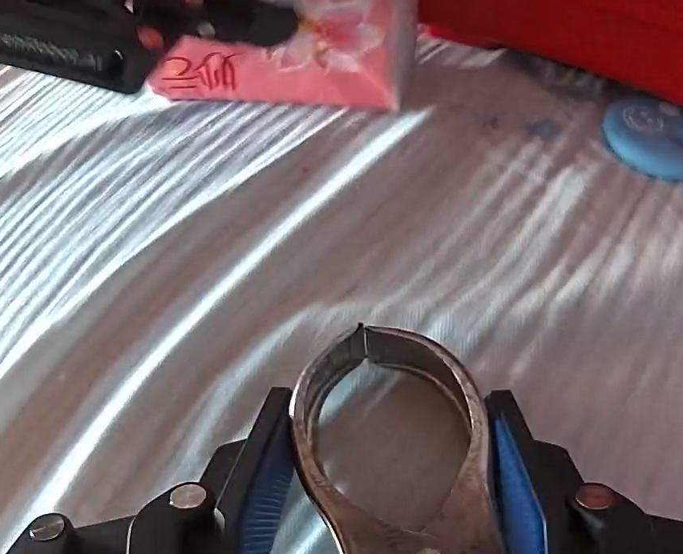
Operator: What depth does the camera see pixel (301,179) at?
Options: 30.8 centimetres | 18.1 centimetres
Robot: 18.1 centimetres
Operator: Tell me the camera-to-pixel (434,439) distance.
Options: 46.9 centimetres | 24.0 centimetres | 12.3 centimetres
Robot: 12.3 centimetres
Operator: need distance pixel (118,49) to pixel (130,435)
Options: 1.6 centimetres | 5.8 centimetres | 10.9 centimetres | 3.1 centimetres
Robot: 10.9 centimetres
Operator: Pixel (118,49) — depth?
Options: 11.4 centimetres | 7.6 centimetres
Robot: 11.4 centimetres
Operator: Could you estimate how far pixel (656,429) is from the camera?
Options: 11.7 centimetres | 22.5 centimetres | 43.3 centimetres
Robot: 11.7 centimetres
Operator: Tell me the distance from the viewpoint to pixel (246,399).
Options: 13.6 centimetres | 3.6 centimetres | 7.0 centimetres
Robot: 13.6 centimetres
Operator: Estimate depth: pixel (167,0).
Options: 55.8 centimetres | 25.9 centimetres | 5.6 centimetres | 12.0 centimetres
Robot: 12.0 centimetres
